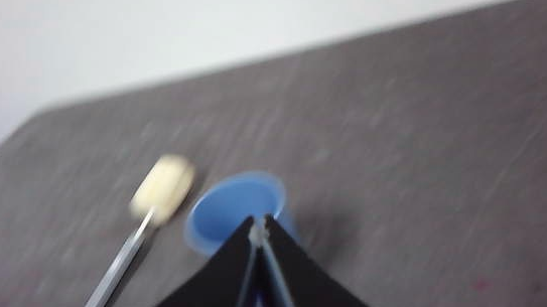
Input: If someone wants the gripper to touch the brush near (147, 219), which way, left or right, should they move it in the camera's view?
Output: left
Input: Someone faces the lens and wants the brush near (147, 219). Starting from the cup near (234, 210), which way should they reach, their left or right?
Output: right
